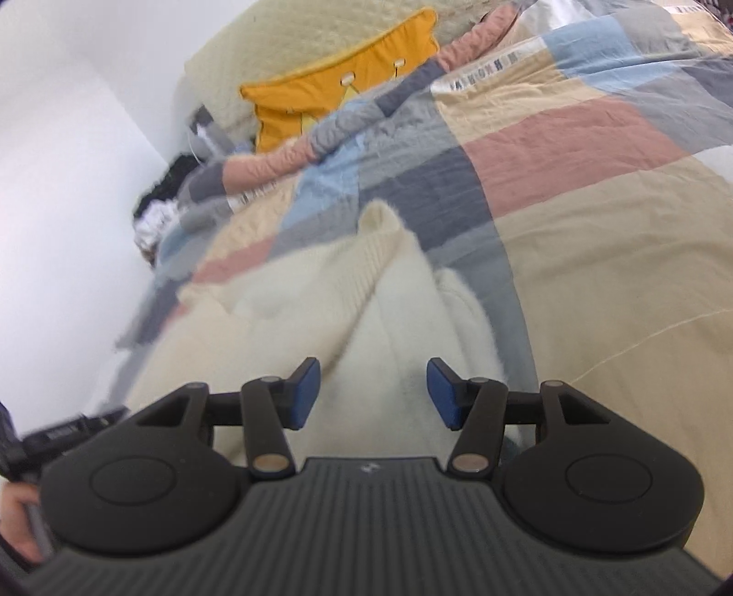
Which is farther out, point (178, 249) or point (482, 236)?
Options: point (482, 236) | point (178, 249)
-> point (178, 249)
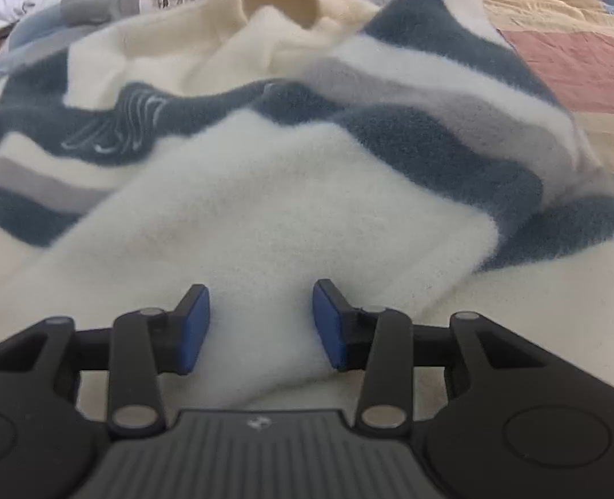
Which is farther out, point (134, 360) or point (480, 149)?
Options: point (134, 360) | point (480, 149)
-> point (480, 149)
